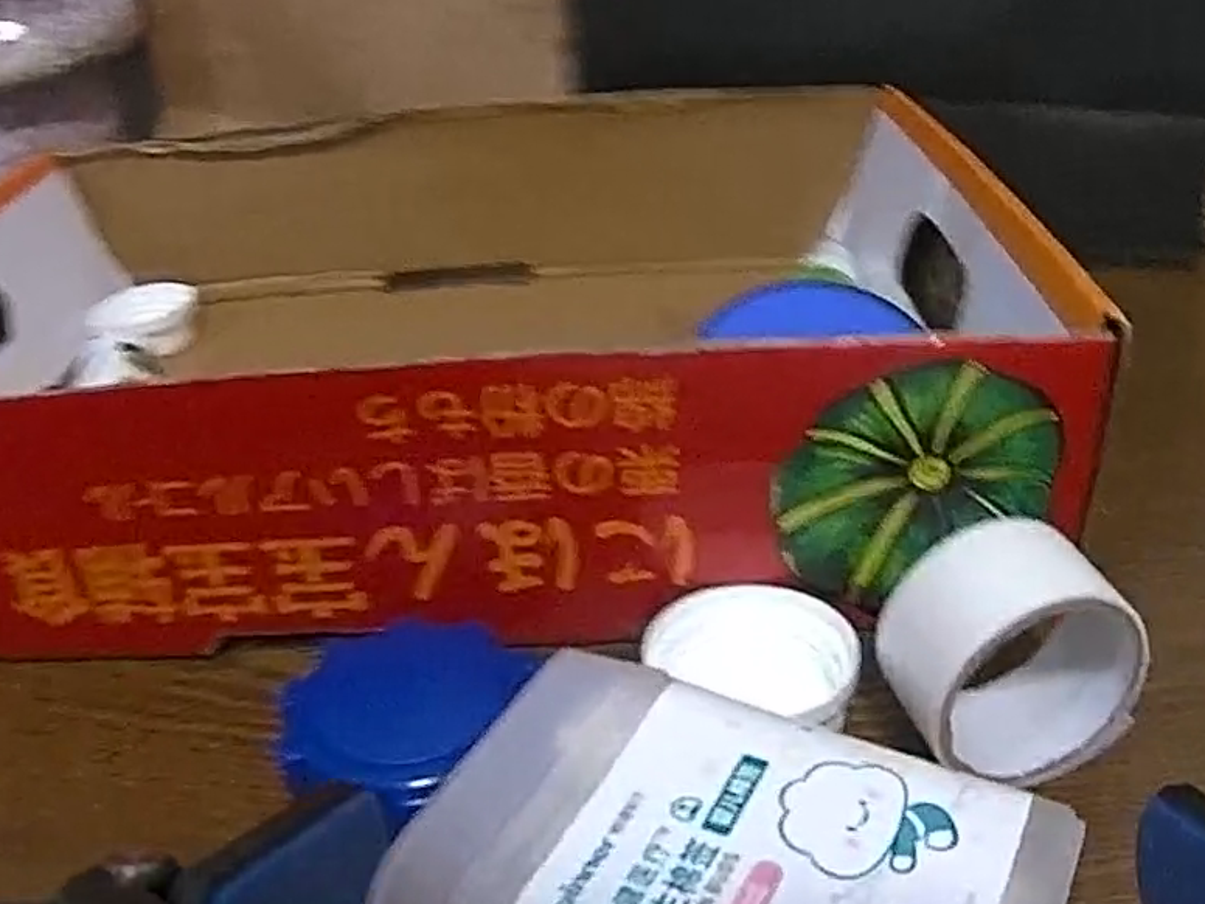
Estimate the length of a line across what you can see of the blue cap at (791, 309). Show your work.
Actual size ≈ 4.7 cm
Edges: (717, 310), (901, 308)
Size in the image = √((901 - 717)² + (310 - 308)²) = 184 px
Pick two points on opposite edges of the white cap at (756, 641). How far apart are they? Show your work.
Actual size ≈ 4.1 cm
Edges: (665, 609), (857, 677)
Size in the image = √((857 - 665)² + (677 - 609)²) = 204 px
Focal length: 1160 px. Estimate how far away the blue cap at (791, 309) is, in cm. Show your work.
Depth = focal length · actual size / size in the image = 1160 · 4.7 / 184 = 29.6 cm
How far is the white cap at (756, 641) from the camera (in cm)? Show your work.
Depth = focal length · actual size / size in the image = 1160 · 4.1 / 204 = 23.3 cm
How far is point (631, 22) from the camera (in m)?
0.413
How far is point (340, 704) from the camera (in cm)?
20.6
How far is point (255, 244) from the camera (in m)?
0.413
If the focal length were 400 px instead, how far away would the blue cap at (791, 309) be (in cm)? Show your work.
Depth = focal length · actual size / size in the image = 400 · 4.7 / 184 = 10.2 cm
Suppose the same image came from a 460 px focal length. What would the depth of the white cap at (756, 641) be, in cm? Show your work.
Depth = focal length · actual size / size in the image = 460 · 4.1 / 204 = 9.2 cm
